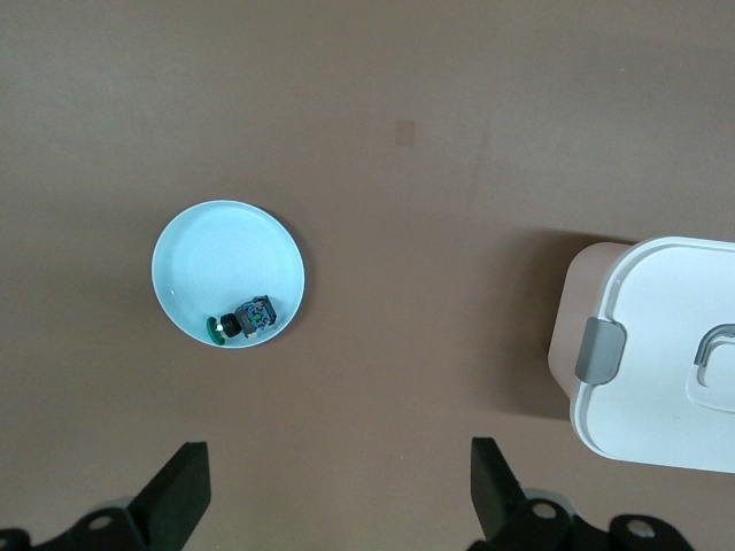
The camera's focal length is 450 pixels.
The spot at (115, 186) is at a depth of 528 mm.
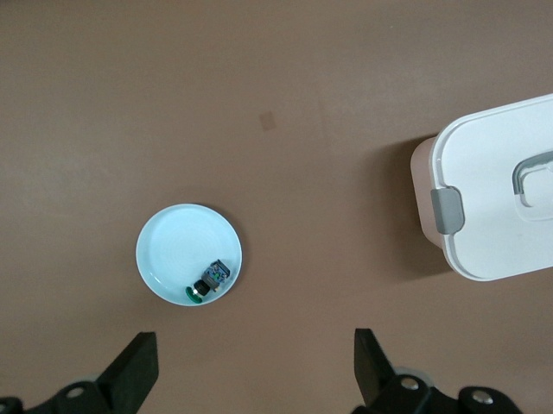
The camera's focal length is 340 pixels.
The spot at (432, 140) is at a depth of 503 mm.
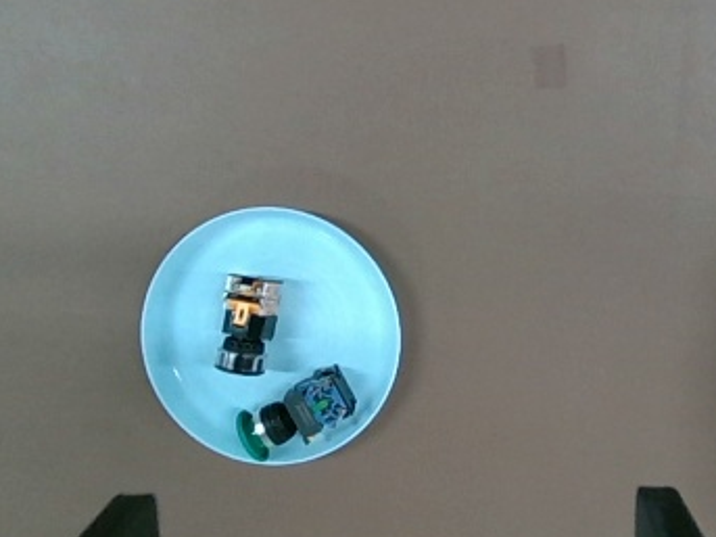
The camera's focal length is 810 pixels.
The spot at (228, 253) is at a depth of 595 mm.
